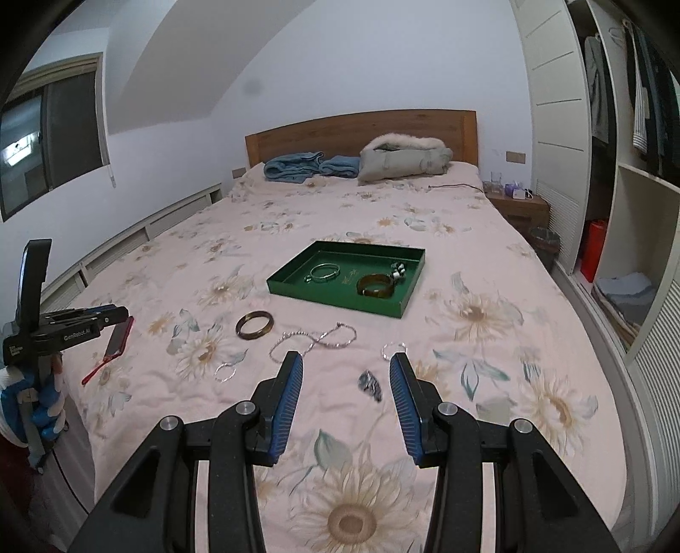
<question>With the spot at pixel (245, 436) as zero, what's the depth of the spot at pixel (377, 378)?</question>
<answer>28.0 cm</answer>
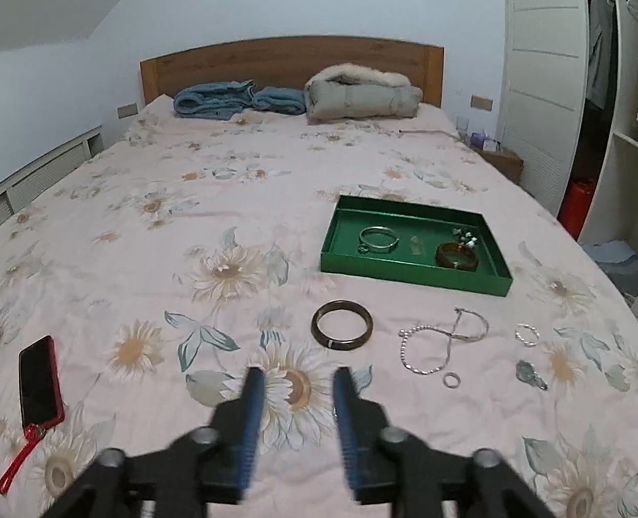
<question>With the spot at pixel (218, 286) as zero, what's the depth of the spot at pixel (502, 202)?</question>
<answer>29.7 cm</answer>
